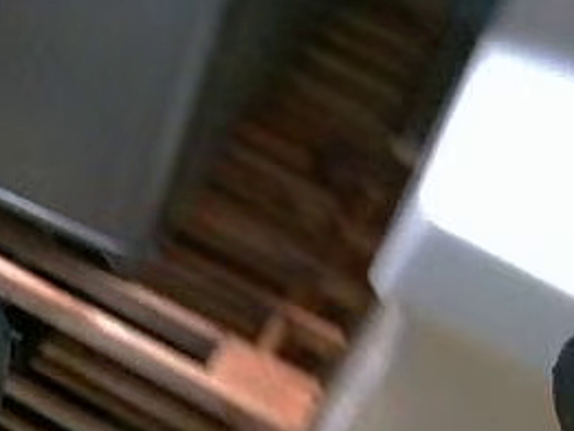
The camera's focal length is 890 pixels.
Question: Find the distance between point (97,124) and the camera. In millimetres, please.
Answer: around 341 mm

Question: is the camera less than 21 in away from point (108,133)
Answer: yes

